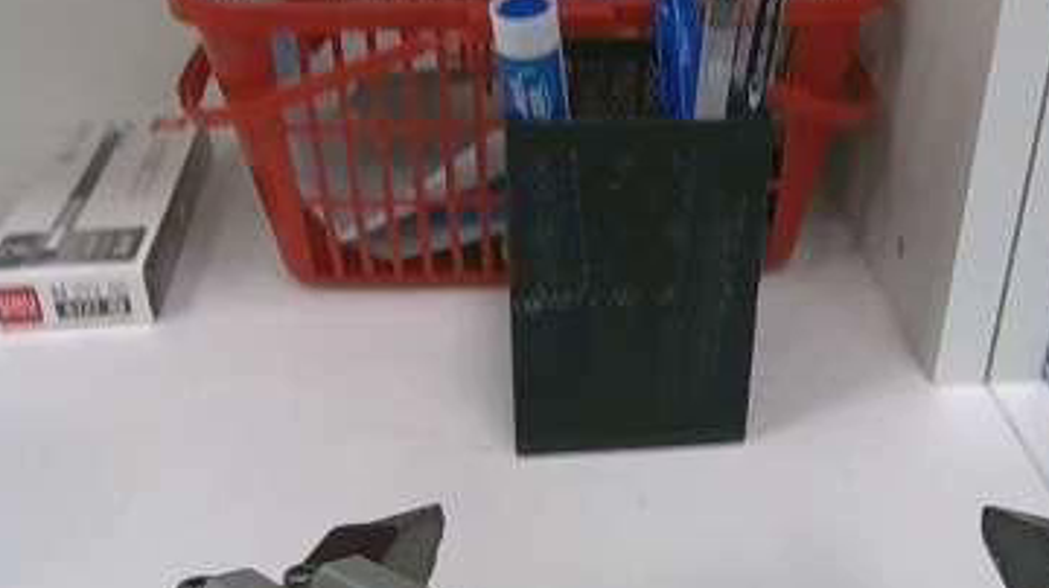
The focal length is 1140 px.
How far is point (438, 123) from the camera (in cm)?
38.5
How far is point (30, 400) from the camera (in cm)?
36.6
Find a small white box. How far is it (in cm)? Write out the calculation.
Position in the image: (85, 245)
Endpoints: (22, 203), (176, 258)
Apparent size = √((176 − 22)² + (258 − 203)²) = 164 px
True size ≈ 6.4 cm
Distance = focal length × true size / apparent size = 1140 × 6.4 / 164 = 44.5 cm
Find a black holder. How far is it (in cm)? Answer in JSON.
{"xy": [636, 208], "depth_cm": 31.2}
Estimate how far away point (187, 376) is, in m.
0.38
